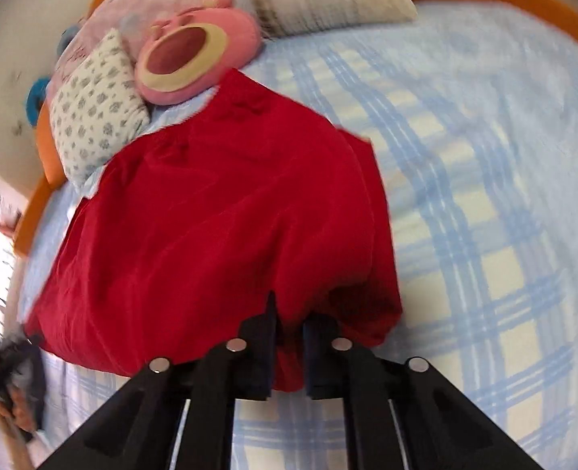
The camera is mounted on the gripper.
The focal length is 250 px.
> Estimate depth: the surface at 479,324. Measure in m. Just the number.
0.105
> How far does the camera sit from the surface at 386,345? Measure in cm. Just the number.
12.5
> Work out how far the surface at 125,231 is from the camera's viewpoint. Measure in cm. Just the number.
20.5
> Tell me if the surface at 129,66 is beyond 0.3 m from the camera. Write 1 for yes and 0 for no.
1
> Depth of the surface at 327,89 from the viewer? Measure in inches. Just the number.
11.1
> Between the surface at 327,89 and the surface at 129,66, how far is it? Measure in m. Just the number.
0.626
